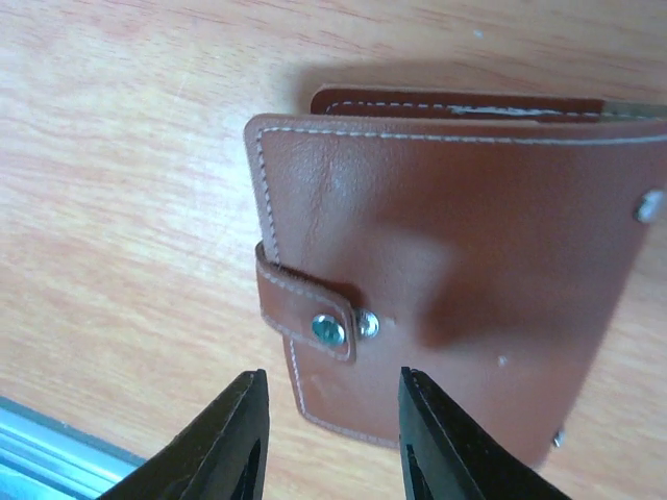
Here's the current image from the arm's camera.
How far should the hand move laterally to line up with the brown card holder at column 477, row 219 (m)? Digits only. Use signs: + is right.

+0.028

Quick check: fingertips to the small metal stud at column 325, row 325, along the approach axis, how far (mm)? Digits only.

14

